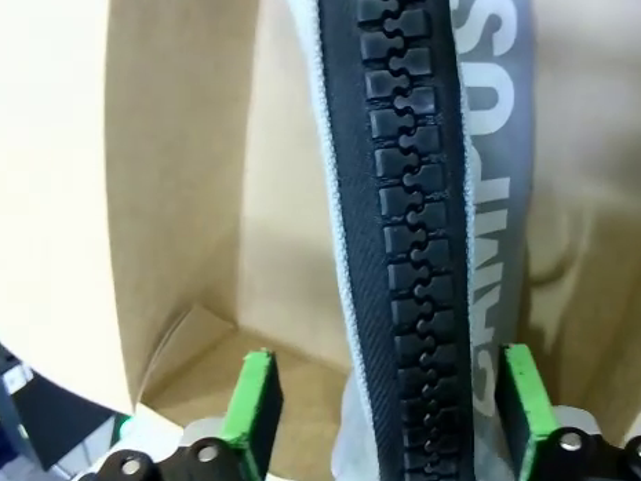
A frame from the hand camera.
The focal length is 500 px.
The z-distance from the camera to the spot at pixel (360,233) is 11 cm.
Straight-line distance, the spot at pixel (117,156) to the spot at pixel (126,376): 9 cm.
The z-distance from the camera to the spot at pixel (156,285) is 20 cm.
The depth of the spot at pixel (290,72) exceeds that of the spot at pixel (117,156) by 5 cm.
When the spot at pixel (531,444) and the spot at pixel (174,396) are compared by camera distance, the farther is the spot at pixel (174,396).
